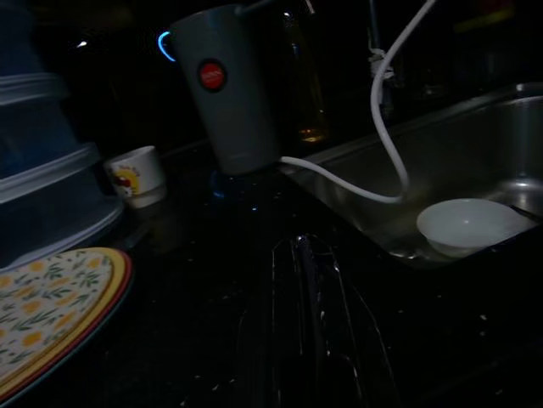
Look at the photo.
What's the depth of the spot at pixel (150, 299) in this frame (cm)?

~30 centimeters

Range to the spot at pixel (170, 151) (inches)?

~26 inches

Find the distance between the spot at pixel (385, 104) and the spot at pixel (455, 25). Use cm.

~23 centimeters

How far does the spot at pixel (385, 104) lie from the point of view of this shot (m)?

~0.66 meters

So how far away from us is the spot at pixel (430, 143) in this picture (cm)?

~64 centimeters

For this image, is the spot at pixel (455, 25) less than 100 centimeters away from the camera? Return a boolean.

true

